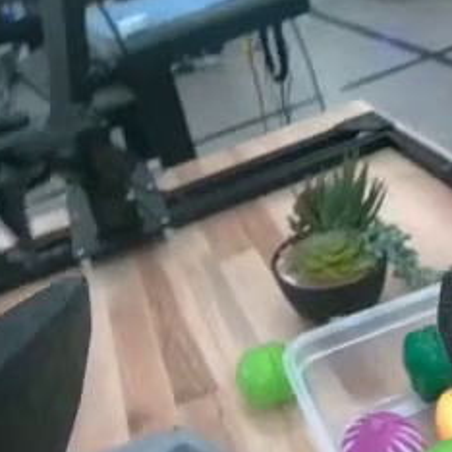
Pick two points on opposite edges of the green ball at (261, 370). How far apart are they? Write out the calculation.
Actual size ≈ 4.5 cm
Edge pixels: (257, 346), (268, 405)
Size in the image = √((268 − 257)² + (405 − 346)²) = 60 px
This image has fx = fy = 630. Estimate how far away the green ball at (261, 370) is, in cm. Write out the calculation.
Depth = focal length × actual size ÷ size in the image = 630 × 4.5 ÷ 60 = 47.2 cm
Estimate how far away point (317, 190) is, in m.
0.564
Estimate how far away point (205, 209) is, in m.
0.797
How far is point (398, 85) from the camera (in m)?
3.188
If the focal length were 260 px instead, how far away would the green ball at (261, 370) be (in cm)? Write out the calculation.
Depth = focal length × actual size ÷ size in the image = 260 × 4.5 ÷ 60 = 19.5 cm
